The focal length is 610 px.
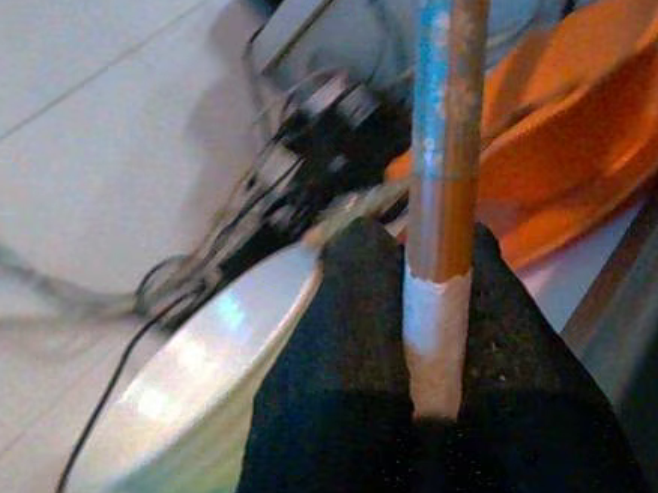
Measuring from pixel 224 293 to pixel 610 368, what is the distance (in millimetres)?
242

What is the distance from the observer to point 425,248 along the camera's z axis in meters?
0.064

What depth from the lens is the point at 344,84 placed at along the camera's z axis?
0.692 metres

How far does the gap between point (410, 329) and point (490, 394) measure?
0.035 feet

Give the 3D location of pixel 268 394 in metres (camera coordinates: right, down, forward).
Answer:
(-0.006, 0.016, 0.066)

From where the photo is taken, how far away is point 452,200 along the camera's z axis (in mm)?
62

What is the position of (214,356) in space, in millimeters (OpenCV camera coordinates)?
(-69, 67, 379)

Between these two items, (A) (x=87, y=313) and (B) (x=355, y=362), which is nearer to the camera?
(B) (x=355, y=362)

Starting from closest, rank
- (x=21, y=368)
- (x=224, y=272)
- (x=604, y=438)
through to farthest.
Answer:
(x=604, y=438) → (x=224, y=272) → (x=21, y=368)

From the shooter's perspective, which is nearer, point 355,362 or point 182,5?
point 355,362

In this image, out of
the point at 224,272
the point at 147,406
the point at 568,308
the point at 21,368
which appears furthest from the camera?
the point at 21,368

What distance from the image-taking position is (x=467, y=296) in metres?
0.066

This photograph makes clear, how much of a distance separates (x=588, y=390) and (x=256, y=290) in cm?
31.6

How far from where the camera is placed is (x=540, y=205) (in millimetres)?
325

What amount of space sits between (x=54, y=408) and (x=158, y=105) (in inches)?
15.47

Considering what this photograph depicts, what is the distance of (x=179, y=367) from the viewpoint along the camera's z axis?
0.378m

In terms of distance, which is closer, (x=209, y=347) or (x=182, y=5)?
(x=209, y=347)

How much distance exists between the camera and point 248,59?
33.78 inches

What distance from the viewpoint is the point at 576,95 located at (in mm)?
249

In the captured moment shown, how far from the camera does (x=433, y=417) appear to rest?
0.217 feet

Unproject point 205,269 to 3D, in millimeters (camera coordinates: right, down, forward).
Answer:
(-160, 30, 800)

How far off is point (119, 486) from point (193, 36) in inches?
27.90
